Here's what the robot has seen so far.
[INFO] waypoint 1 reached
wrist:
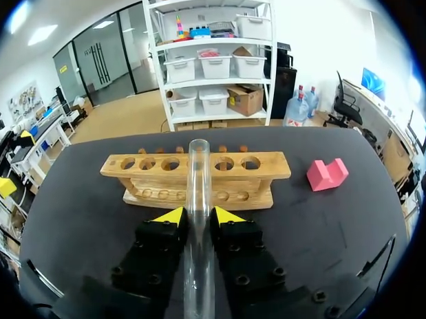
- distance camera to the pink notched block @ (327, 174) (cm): 19.1
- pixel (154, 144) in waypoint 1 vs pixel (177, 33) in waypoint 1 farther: pixel (177, 33) in waypoint 1
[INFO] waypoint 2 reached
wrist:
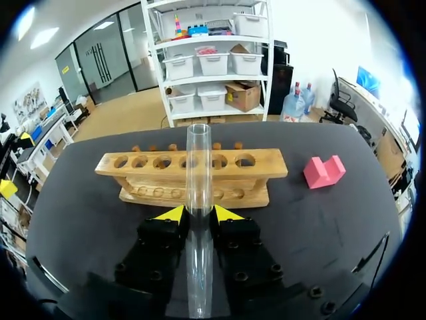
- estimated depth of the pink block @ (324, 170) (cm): 17.0
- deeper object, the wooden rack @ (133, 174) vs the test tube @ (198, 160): wooden rack
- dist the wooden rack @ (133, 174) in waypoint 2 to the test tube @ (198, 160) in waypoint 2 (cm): 8.6
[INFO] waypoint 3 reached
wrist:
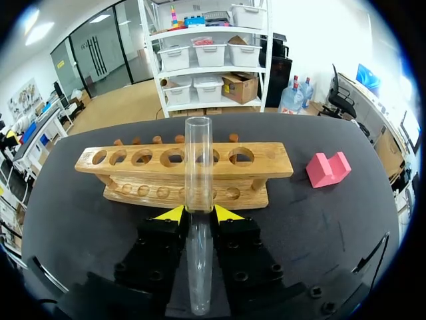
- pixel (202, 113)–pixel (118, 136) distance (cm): 135.7
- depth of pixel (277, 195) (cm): 17.3
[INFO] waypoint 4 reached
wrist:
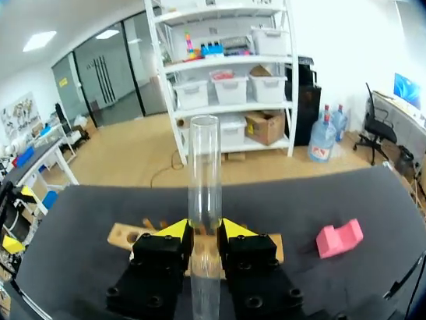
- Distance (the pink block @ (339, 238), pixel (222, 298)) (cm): 21.2
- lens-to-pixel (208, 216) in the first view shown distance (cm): 10.4
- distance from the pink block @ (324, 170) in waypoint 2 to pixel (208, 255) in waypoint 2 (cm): 22.1
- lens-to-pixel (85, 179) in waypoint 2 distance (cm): 24.7
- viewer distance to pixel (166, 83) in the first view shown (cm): 127.2
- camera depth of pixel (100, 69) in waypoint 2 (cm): 230.8
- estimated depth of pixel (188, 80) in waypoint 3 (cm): 143.5
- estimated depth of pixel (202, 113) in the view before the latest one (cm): 155.4
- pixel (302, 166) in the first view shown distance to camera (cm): 25.6
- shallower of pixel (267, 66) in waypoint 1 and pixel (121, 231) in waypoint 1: pixel (121, 231) in waypoint 1
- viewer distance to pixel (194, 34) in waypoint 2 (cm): 92.4
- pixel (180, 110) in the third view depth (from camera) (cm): 162.0
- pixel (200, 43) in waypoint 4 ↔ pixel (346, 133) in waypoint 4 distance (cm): 226.8
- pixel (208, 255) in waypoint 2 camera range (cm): 8.3
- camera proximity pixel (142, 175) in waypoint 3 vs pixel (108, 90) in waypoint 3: pixel (142, 175) in waypoint 3
